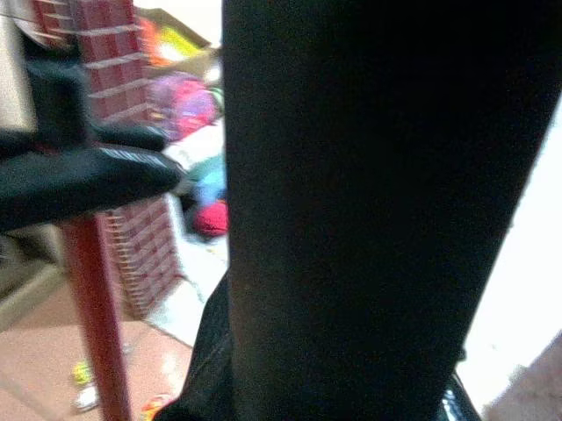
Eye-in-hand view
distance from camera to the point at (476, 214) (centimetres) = 5
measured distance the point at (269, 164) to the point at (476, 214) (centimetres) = 3
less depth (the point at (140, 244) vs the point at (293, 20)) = point at (293, 20)
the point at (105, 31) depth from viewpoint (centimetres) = 62
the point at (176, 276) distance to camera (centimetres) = 107
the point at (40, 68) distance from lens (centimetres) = 12
